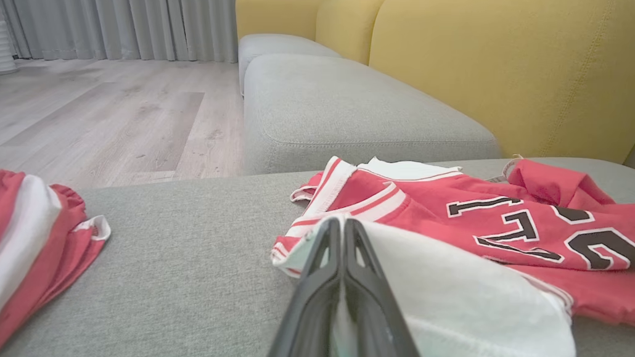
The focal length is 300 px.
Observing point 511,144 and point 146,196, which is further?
point 511,144

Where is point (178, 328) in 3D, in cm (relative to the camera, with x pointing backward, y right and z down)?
(-16.3, -7.7, 8.3)

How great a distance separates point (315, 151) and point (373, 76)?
618 mm

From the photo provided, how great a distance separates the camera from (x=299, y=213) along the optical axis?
0.268m

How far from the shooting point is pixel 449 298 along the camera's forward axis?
0.365 ft

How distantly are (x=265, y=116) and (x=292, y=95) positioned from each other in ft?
0.360

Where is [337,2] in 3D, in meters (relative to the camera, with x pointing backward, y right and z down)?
(-2.000, 0.131, -1.126)

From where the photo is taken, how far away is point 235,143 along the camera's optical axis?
138.6 centimetres

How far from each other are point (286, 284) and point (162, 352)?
7.5 cm

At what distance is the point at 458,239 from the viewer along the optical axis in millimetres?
199

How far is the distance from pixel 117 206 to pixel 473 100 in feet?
2.756

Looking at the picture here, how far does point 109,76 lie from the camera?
241.6 cm

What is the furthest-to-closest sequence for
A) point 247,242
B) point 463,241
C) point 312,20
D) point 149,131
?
point 312,20
point 149,131
point 247,242
point 463,241

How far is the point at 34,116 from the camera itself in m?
1.573

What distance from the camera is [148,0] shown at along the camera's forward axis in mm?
2967

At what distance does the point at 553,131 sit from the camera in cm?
60.8

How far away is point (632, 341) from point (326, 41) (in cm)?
230.6

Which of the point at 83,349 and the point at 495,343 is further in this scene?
the point at 83,349

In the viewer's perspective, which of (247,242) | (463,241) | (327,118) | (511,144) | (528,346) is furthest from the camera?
(511,144)

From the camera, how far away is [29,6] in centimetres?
278.9

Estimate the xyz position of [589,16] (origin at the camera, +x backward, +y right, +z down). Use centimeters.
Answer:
(-53.4, 51.3, -30.9)

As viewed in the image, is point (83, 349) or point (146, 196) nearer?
point (83, 349)

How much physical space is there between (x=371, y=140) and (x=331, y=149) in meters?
0.082
